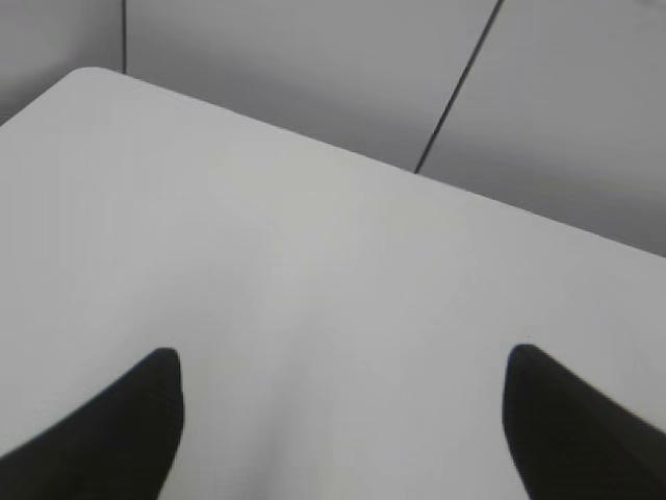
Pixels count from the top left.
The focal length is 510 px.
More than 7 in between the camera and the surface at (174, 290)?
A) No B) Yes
B
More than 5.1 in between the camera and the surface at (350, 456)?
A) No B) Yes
B
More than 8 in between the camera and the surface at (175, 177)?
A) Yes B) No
A
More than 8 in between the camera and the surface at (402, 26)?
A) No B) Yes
B
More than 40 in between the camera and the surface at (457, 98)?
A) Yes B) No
B
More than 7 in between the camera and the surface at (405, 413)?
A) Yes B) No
A
